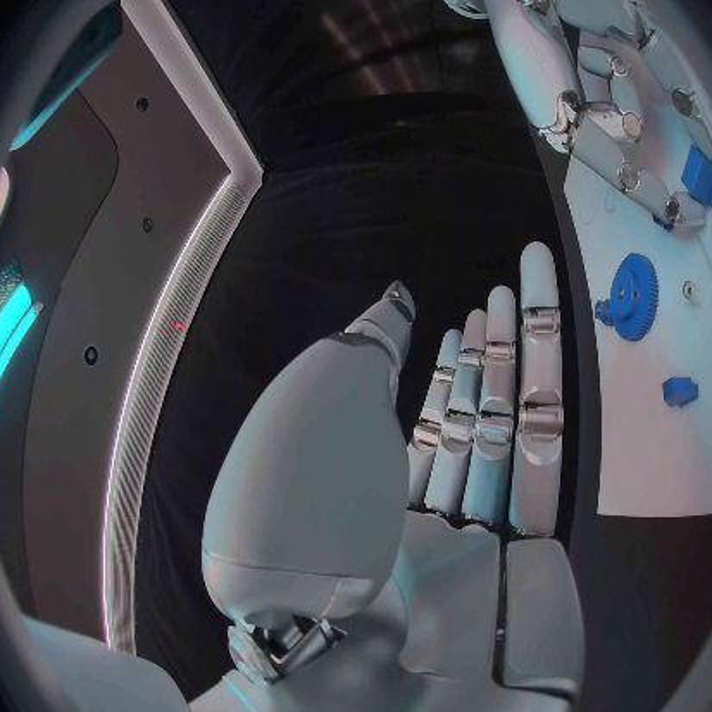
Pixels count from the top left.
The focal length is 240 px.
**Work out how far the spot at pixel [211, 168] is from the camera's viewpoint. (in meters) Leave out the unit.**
1.14

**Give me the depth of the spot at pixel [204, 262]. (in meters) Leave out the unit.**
1.20

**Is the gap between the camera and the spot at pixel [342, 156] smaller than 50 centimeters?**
no

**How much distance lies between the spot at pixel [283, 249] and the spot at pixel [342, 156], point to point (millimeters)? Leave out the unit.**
516

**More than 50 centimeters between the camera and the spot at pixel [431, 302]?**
yes

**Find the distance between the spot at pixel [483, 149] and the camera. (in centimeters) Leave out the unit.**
76

